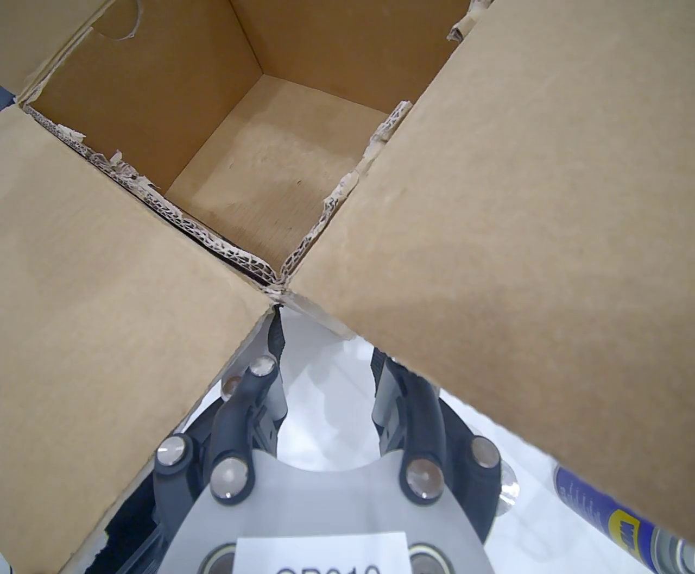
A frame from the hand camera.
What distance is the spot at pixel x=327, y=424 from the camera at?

It's 231 millimetres away.

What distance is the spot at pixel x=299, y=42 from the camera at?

It's 266 millimetres away.

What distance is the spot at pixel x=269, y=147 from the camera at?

It's 311 millimetres away.

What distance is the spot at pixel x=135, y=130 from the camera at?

It's 265 millimetres away.

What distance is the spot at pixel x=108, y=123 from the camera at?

It's 241 millimetres away.

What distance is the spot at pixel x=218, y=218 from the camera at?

It's 299 millimetres away.

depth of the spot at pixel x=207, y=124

It's roughly 326 millimetres from the lens.

